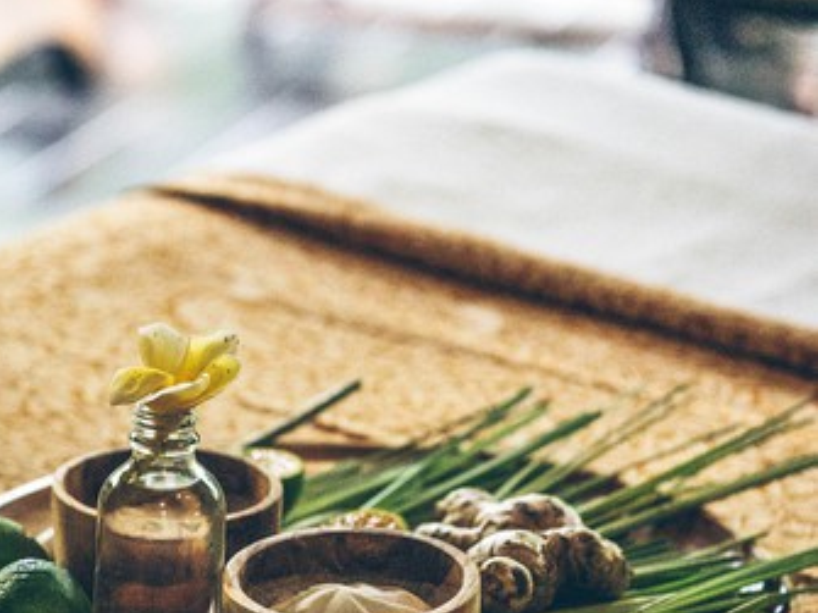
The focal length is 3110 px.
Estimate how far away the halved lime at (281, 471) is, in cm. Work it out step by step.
Endpoints: (248, 449), (290, 511)
Physical size ≈ 3.3 cm
Apparent size = √((290 − 248)² + (511 − 449)²) = 75 px
Depth = focal length × physical size / apparent size = 3110 × 3.3 / 75 = 136.8 cm
